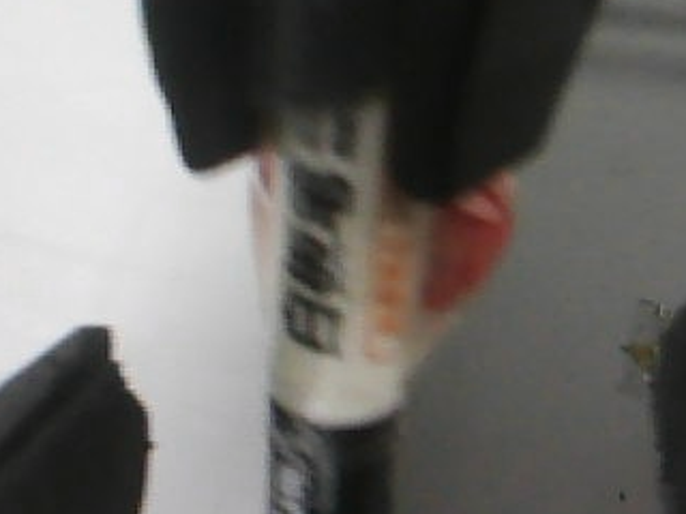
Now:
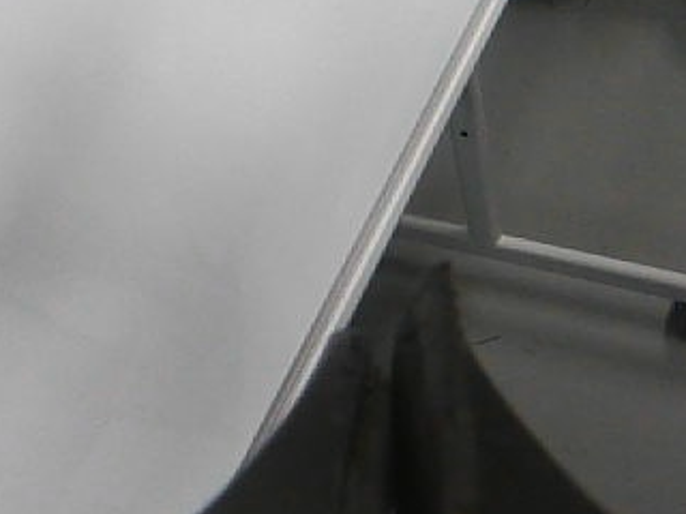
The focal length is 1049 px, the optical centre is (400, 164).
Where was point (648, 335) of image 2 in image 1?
out of view
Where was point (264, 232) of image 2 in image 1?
hidden
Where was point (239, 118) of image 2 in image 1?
out of view
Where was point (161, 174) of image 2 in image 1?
hidden
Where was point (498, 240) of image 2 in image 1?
out of view
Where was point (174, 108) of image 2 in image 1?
out of view
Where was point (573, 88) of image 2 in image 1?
out of view
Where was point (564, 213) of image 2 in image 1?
out of view
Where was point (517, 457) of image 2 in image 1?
on the gripper
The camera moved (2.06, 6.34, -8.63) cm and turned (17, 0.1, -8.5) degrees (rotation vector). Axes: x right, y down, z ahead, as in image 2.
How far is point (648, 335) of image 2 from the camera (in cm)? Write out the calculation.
Match in image 1: out of view, so can't triangulate
Estimated depth: about 134.5 cm
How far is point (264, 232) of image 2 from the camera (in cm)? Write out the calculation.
Match in image 1: hidden, so can't triangulate
Estimated depth: about 50.3 cm
